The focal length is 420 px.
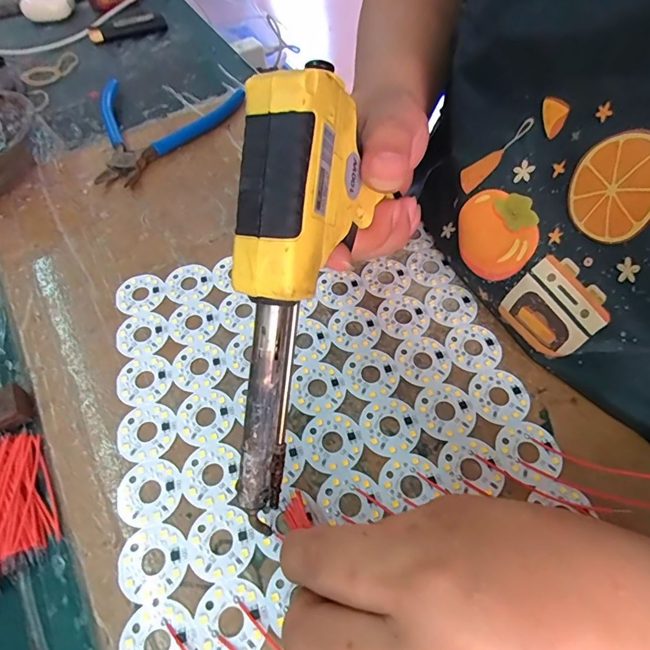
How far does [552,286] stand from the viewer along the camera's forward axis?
207 mm

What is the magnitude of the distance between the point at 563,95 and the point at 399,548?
204 mm

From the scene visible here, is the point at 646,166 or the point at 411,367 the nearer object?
the point at 646,166

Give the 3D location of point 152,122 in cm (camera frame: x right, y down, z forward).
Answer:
(-15.4, -18.0, 37.2)

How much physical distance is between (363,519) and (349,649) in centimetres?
7.9

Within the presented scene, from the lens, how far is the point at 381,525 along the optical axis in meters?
0.136

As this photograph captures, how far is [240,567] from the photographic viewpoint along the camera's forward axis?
0.619ft

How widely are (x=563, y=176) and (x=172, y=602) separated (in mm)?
262

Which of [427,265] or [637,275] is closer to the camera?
[637,275]

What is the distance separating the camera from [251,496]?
0.169m

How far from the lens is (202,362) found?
243mm

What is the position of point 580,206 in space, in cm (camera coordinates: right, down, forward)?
(11.7, -5.4, 19.5)

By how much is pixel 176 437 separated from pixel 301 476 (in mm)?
68

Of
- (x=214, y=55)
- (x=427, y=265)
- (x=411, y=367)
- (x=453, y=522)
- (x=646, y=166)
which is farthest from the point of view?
(x=214, y=55)

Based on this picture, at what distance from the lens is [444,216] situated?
0.268 meters

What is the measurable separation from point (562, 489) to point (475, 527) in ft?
0.332

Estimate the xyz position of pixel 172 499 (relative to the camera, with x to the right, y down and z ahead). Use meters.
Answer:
(-0.074, 0.084, 0.203)

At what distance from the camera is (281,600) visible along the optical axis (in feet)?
0.596

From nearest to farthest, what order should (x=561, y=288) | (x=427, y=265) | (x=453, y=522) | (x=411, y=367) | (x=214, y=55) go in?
(x=453, y=522), (x=561, y=288), (x=411, y=367), (x=427, y=265), (x=214, y=55)

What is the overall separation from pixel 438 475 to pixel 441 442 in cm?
1.6

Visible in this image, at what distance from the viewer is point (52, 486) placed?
211 mm

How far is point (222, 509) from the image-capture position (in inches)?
7.91
